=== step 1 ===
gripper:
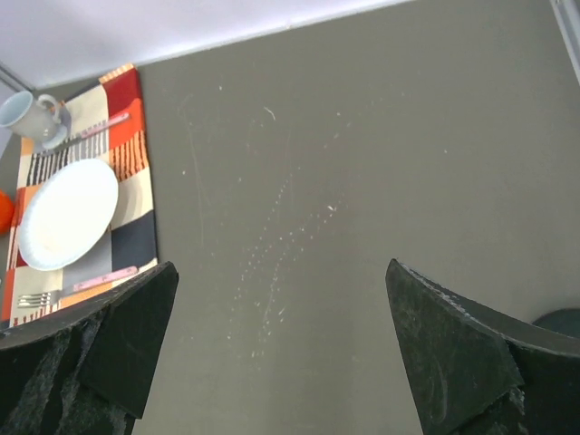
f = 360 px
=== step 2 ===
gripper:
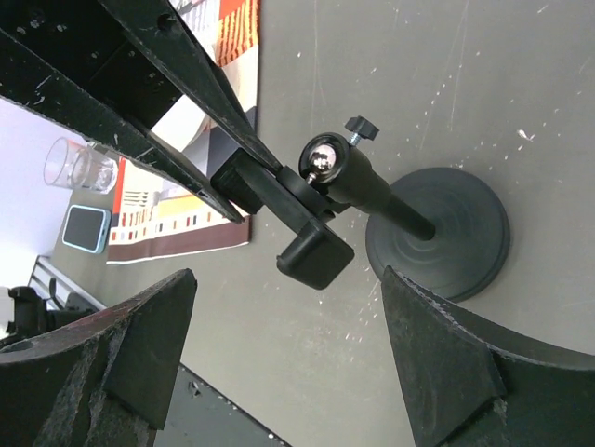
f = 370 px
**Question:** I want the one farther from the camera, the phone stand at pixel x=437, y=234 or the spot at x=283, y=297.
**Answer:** the spot at x=283, y=297

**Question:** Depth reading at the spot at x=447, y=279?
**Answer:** around 27.5 cm

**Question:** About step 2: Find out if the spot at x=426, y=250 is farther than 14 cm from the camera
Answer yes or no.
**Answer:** yes

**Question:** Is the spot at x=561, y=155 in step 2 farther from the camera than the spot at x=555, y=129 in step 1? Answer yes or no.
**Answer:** no

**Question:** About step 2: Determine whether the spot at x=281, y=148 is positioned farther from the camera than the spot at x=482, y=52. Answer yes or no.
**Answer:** yes

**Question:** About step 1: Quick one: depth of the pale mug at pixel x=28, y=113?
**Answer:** around 67.6 cm

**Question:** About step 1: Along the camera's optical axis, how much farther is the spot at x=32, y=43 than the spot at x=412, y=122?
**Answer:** around 28.1 cm

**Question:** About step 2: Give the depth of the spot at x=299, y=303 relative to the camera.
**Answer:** around 36.5 cm

